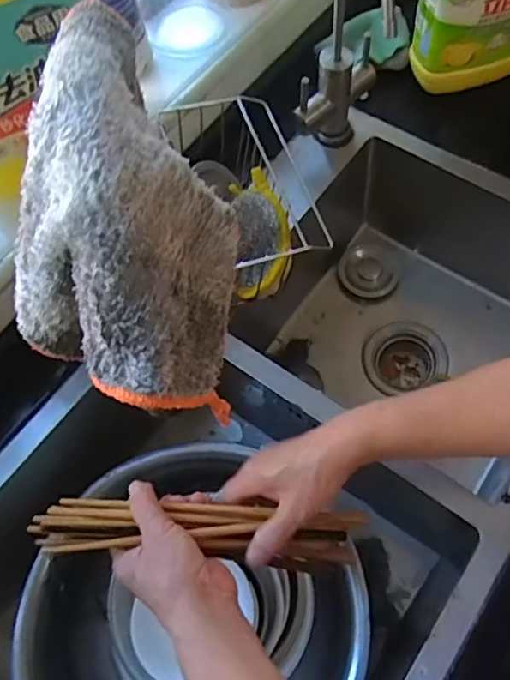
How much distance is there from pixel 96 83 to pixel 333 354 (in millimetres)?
580

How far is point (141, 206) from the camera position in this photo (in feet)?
0.86

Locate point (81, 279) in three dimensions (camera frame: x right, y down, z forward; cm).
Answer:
(-7.4, -2.7, 26.0)

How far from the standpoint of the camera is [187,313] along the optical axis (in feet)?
0.94

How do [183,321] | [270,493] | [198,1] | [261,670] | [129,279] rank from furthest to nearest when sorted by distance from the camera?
[198,1]
[270,493]
[261,670]
[183,321]
[129,279]

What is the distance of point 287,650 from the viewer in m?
0.58

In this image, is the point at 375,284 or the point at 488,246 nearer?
the point at 488,246

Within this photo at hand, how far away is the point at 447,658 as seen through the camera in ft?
1.54

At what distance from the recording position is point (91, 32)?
29.9 centimetres

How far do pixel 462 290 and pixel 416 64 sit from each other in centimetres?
29.4

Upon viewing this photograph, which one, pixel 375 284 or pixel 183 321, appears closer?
pixel 183 321

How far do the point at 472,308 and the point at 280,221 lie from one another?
1.173ft

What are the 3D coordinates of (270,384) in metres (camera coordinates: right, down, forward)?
(0.017, 0.042, 0.574)

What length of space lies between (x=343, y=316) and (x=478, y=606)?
40.8 cm

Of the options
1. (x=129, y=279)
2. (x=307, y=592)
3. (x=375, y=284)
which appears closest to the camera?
(x=129, y=279)

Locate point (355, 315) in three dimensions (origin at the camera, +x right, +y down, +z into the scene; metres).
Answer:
(0.140, -0.036, 0.796)

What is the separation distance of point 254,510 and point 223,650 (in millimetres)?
115

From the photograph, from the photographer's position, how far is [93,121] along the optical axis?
0.26 meters

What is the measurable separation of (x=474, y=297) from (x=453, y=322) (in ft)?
0.15

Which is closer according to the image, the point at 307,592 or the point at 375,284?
the point at 307,592

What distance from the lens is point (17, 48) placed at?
0.46m

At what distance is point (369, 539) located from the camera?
2.258 feet

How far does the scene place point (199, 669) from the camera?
0.39 metres
